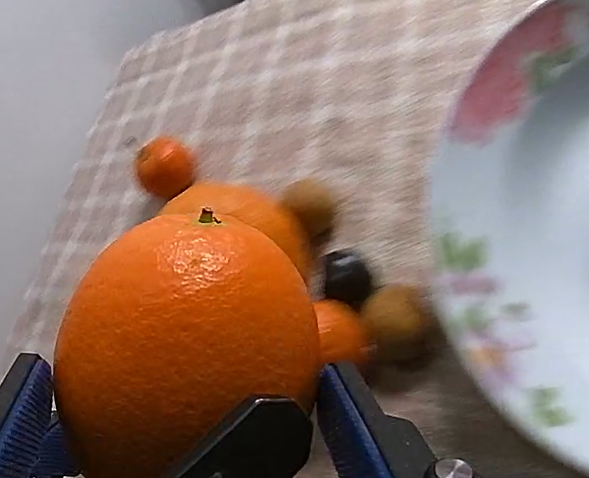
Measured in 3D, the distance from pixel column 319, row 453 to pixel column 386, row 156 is 13.2 cm.
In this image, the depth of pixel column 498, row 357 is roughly 14.1 cm.
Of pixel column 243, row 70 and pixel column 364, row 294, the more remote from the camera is pixel column 243, row 70.
